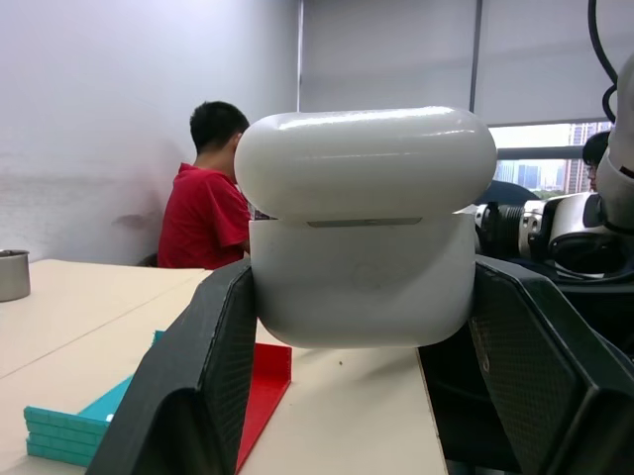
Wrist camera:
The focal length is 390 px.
> Who is nearer to the camera, the red shirt at x=208, y=213 or the case at x=361, y=268? Tell me briefly.
The case, by the look of it.
> closer one? point x=208, y=369 / point x=340, y=288
Tell me briefly.
point x=208, y=369
> distance camera point x=559, y=258
Report lengths in cm. Tell me briefly.
Approximately 35.4 centimetres.
> What's the range from the camera to point x=445, y=212 in cm? Answer in a sentence.
Its depth is about 8.1 centimetres.
> How distant is the red shirt at x=208, y=213 from point x=592, y=238 in cm? Answer in a sentence.
I get 94.3 centimetres.
